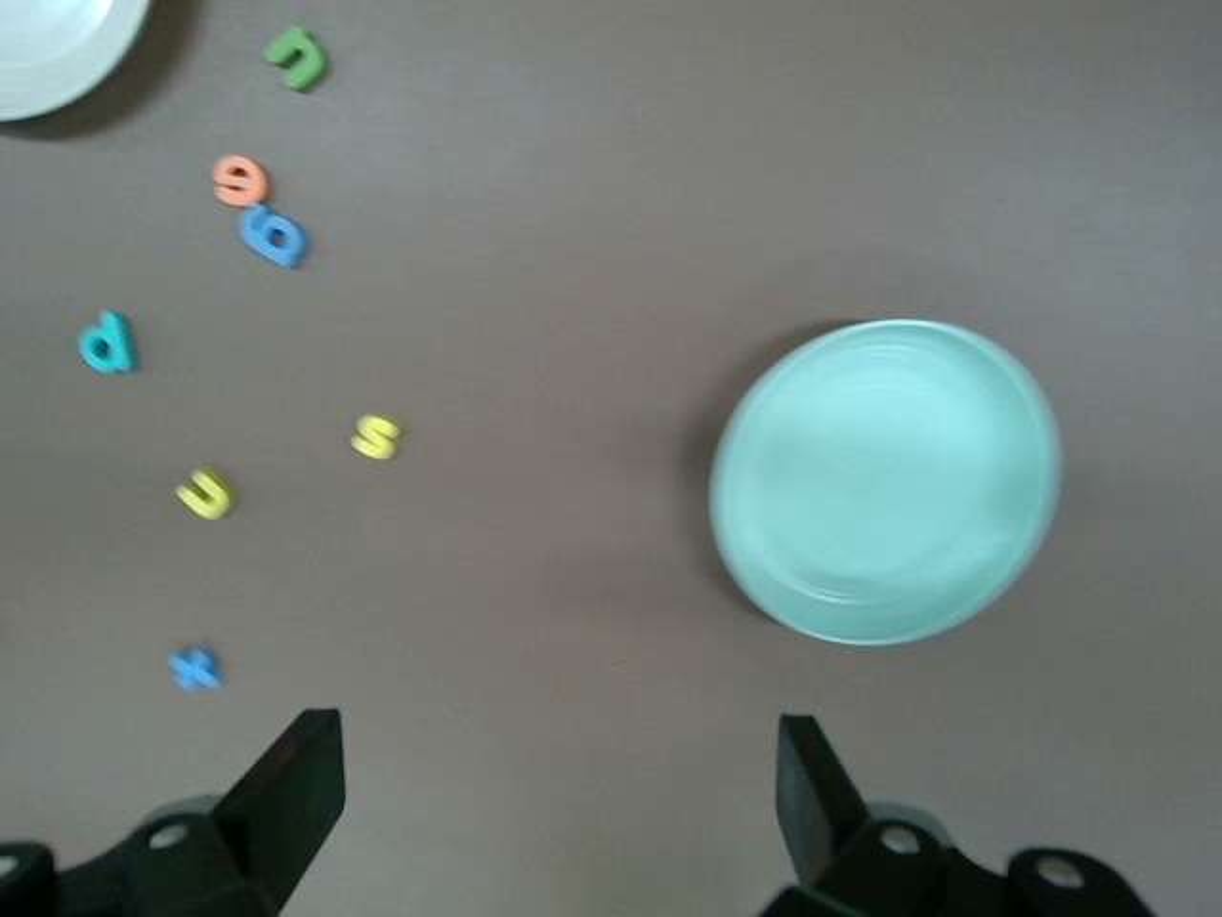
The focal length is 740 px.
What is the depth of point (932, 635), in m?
0.482
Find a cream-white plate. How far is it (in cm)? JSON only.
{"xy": [62, 46], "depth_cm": 37.6}
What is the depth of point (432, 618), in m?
0.474
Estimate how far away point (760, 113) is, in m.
0.398
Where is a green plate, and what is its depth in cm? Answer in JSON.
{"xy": [884, 486], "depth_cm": 44.7}
